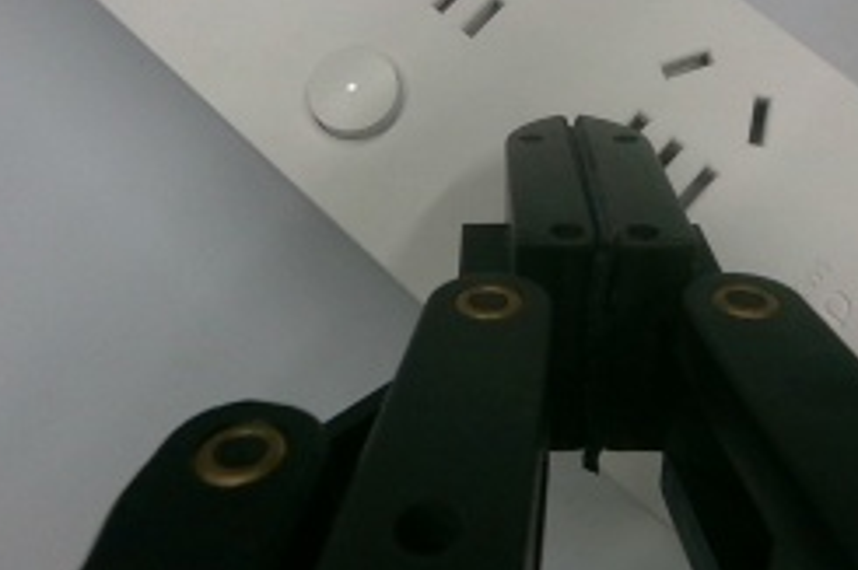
1. Can I get the width of the round button in mm? Number only.
14
2. Please report the distance between the lens and the round button. [mm] Number only.
115
